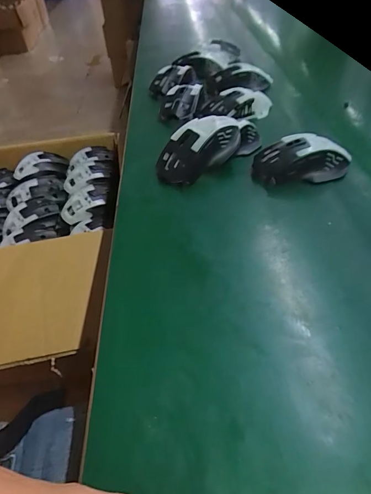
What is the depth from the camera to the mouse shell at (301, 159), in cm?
41.7
